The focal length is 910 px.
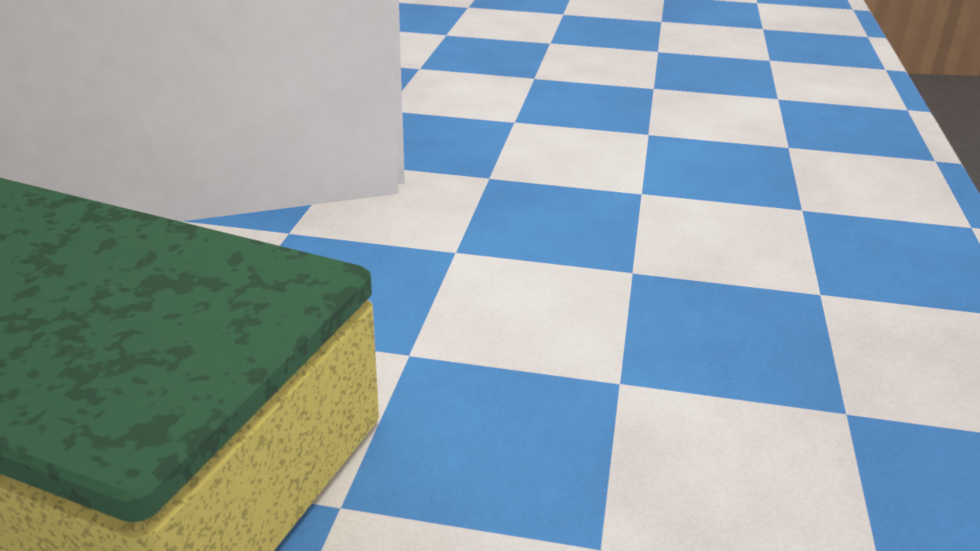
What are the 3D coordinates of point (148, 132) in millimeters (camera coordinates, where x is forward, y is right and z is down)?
(245, -92, -39)

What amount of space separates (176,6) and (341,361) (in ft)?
0.39

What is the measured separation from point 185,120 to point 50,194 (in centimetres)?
6.1

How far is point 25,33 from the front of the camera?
0.733 ft

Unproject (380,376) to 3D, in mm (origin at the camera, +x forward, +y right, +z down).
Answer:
(202, -24, 22)

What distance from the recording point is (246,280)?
16.5cm

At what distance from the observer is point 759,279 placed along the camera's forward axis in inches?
9.45

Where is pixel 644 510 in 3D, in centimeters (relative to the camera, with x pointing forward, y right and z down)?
(16.9, 2.9, 4.4)

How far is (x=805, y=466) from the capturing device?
18.0 centimetres

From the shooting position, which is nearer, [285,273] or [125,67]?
[285,273]

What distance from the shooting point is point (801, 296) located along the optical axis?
0.766ft

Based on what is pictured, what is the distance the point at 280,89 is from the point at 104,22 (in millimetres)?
47

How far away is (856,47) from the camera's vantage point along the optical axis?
41.4 centimetres

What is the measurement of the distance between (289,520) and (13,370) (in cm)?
5.2

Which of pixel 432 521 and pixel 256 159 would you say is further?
pixel 256 159

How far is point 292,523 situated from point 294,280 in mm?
43

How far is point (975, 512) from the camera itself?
0.17 meters

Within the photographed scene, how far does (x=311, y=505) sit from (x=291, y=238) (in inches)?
4.05

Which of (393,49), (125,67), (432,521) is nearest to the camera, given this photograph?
(432,521)

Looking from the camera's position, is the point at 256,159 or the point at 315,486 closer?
the point at 315,486

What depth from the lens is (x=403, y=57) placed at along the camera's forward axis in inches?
15.35

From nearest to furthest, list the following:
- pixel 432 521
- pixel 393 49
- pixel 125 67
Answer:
pixel 432 521 → pixel 125 67 → pixel 393 49

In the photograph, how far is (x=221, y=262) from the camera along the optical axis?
0.17 metres
